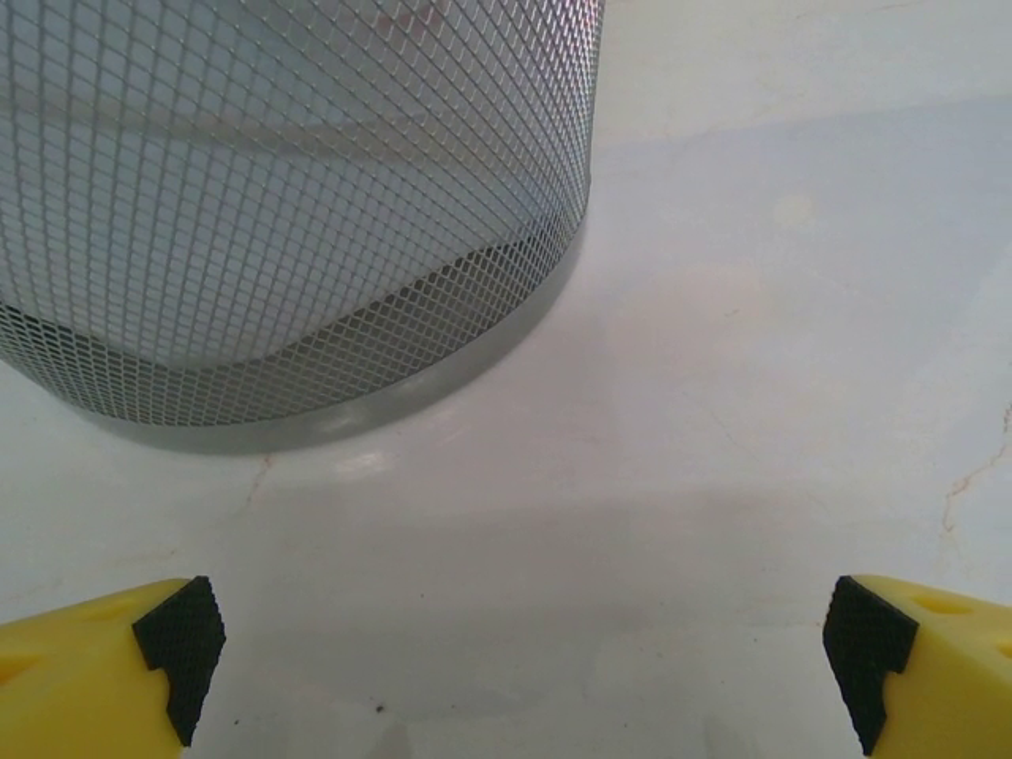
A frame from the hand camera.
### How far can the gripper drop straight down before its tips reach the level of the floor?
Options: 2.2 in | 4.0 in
2.2 in

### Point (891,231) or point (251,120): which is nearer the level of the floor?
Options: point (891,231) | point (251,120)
point (891,231)

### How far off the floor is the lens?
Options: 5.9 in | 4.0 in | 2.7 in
5.9 in

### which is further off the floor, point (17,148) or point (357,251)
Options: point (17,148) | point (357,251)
point (17,148)

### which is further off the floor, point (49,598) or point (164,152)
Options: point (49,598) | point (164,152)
point (164,152)

